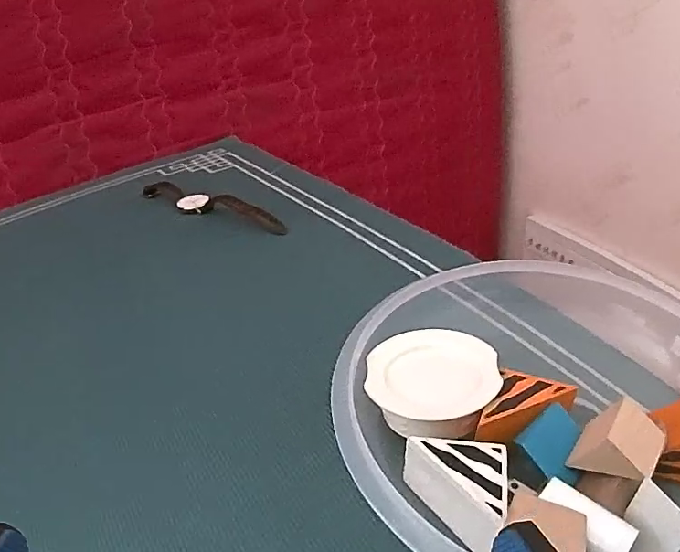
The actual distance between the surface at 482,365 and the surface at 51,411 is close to 23.2 cm.
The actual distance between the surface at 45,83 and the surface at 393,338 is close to 50.4 cm.
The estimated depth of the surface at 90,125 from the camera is 59.0 cm.
